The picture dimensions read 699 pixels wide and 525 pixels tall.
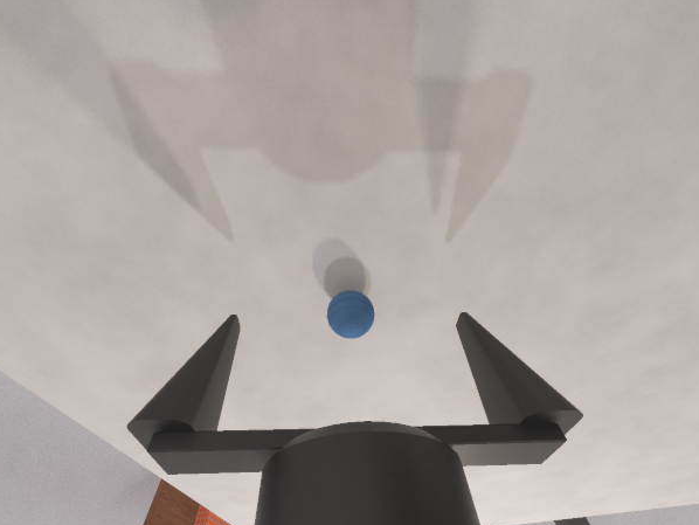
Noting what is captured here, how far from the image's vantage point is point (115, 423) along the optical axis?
0.250 metres

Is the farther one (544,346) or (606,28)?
(544,346)

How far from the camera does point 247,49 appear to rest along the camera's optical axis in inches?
4.45

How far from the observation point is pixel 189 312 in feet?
0.604

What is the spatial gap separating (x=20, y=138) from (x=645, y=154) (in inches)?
10.77

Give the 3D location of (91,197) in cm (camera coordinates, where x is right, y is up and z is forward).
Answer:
(-12.1, 3.1, 14.1)

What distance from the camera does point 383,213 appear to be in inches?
6.04

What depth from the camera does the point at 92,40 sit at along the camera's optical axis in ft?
0.357

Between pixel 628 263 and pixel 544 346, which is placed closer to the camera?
pixel 628 263

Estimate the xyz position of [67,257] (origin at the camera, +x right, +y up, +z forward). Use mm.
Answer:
(-150, 2, 158)

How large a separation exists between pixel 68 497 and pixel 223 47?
2.851m

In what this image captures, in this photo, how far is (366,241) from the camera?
6.38 inches

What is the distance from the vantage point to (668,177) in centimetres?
15.1

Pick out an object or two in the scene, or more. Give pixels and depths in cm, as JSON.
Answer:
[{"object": "ball", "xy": [351, 313], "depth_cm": 15.9}]

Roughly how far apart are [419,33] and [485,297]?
0.141 metres

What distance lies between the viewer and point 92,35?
0.354 ft

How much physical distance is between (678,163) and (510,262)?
0.269 feet

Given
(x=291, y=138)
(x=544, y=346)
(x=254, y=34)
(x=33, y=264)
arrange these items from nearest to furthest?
1. (x=254, y=34)
2. (x=291, y=138)
3. (x=33, y=264)
4. (x=544, y=346)
